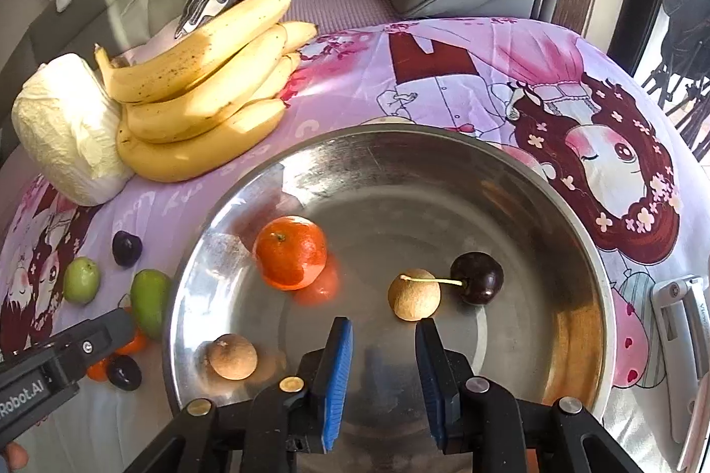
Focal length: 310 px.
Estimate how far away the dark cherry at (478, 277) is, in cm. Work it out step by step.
True span ≈ 2.7 cm
Edges: (465, 253), (491, 300)
Apparent span = √((491 - 465)² + (300 - 253)²) = 54 px
Depth = focal length · true span / apparent span = 310 · 2.7 / 54 = 15.5 cm
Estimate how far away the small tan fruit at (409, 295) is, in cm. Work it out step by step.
True span ≈ 2.6 cm
Edges: (389, 303), (438, 285)
Apparent span = √((438 - 389)² + (303 - 285)²) = 52 px
Depth = focal length · true span / apparent span = 310 · 2.6 / 52 = 15.5 cm
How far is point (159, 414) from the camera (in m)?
0.142
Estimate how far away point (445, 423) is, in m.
0.067
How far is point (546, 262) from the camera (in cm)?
15.3
